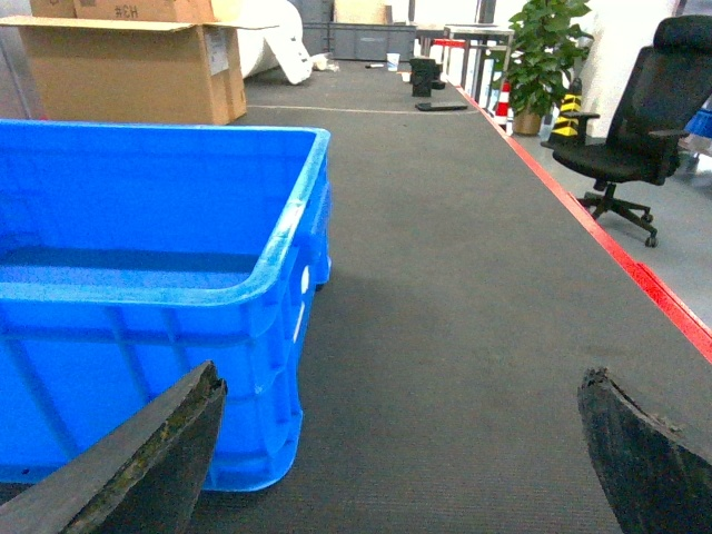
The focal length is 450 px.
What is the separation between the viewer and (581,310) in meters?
0.510

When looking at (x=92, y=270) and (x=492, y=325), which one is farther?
(x=92, y=270)

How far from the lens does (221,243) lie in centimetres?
55.9

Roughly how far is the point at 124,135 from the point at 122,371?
345 millimetres

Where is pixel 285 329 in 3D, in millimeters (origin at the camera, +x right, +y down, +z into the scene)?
(-53, 36, 301)

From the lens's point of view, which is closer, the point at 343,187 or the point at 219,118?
the point at 343,187

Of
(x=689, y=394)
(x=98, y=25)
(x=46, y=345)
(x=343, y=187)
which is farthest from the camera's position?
(x=98, y=25)

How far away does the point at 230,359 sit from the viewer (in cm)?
24.5

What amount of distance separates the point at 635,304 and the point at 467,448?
0.317 metres

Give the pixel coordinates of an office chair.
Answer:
(634, 122)

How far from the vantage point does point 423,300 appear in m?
0.519

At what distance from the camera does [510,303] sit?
520 millimetres

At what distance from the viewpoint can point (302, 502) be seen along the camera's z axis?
30.6cm

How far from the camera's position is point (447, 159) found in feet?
3.337

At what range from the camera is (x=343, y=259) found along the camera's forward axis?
0.599m

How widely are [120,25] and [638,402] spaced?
49.42 inches

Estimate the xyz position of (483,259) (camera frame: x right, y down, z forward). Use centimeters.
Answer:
(16.4, -2.2, 61.2)

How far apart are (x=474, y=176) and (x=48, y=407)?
0.832 m

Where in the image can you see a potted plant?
[546,56]
